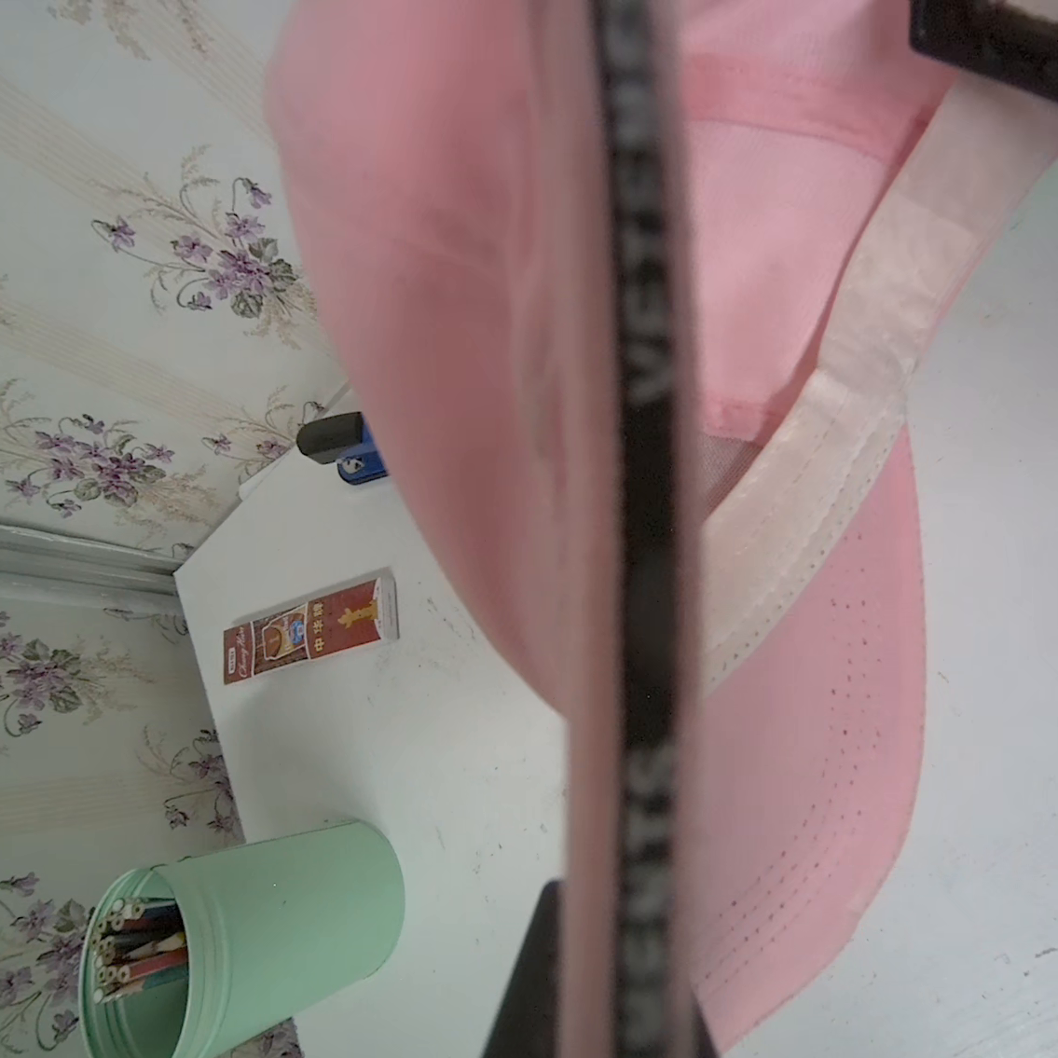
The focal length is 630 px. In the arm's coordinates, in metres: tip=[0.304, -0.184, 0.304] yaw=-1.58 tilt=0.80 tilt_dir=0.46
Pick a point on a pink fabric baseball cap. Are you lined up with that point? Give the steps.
Pink fabric baseball cap: pixel (867, 165)
Spot straight below the gripper: (824, 762)
Gap right in the picture ≈ 0.049 m
Gap up in the picture ≈ 0.157 m
Picture right, in the arm's axes = (cos(yaw), sin(yaw)) = (cos(-1.58), sin(-1.58)) = (-0.009, -1.000)
Picture up, in the arm's axes = (-sin(yaw), cos(yaw)) = (1.000, -0.009)
Move = gap right × picture right + gap up × picture up = 0.049 × (-0.009, -1.000) + 0.157 × (1.000, -0.009) = (0.157, -0.050) m
New position = tip + move = (0.304, -0.184) + (0.157, -0.050) = (0.461, -0.234) m
Distance to move = √(0.157² + (-0.050)²) = 0.165 m
Lined up (within 0.02 m)? 0.165 ≥ 0.02, so no
